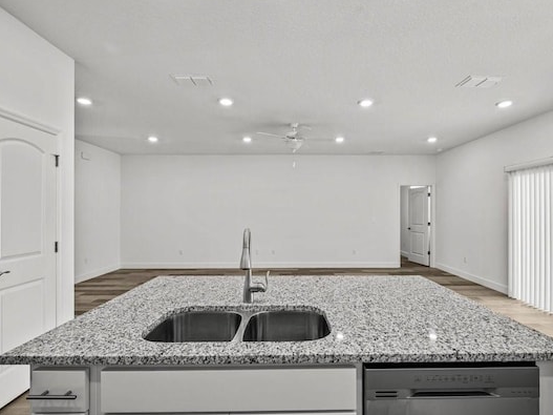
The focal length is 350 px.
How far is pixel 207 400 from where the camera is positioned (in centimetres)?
104

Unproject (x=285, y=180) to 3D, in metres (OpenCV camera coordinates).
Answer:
(0.22, -0.62, 7.90)

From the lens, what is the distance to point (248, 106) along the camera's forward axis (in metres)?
4.39

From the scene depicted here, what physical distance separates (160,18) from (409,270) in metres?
6.86

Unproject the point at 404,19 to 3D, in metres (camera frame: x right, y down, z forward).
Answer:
(0.88, -1.29, 2.39)

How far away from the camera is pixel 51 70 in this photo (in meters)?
2.83

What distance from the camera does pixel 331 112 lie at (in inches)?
183

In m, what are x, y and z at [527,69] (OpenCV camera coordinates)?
(2.32, -1.27, 3.17)

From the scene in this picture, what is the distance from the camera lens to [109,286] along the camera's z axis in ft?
20.0

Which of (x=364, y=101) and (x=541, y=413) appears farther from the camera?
(x=364, y=101)

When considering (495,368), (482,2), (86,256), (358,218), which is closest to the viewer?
(495,368)

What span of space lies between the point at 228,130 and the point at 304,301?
448 cm

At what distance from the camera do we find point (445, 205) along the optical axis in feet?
24.3

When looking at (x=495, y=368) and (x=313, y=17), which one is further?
(x=313, y=17)

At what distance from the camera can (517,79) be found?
3383 mm

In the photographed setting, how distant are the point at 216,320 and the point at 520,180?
5.23 m

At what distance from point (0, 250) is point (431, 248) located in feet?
25.8

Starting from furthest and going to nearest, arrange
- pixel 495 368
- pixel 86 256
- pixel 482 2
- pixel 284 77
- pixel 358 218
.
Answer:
pixel 358 218 → pixel 86 256 → pixel 284 77 → pixel 482 2 → pixel 495 368

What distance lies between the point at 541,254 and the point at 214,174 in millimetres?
6161

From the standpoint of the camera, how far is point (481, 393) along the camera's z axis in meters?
1.03

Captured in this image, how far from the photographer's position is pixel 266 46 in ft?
9.21

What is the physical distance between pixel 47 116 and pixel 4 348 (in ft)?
5.58

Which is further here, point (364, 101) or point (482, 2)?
point (364, 101)
